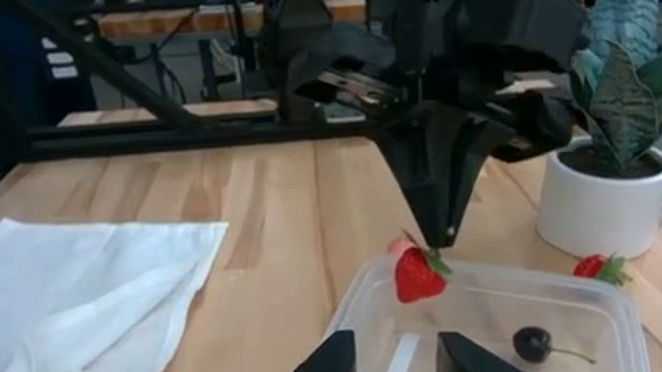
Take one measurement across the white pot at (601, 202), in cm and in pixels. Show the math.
Real size ≈ 9.5 cm
Edges: (542, 190), (661, 210)
Apparent size = sqrt((661 - 542)^2 + (210 - 190)^2) = 121 px
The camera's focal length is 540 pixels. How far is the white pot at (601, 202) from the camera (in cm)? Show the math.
Depth = focal length * real size / apparent size = 540 * 9.5 / 121 = 42.4 cm
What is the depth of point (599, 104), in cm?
40.8
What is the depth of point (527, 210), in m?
0.531
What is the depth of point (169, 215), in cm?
55.0
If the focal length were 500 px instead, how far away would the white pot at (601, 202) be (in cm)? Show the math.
Depth = focal length * real size / apparent size = 500 * 9.5 / 121 = 39.3 cm
